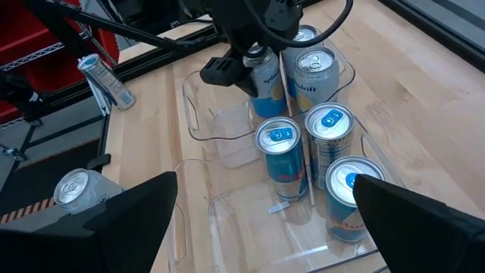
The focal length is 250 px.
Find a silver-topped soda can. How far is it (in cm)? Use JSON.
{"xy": [329, 118], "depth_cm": 27.0}
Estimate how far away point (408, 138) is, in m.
0.376
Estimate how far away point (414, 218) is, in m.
0.075
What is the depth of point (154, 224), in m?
0.084
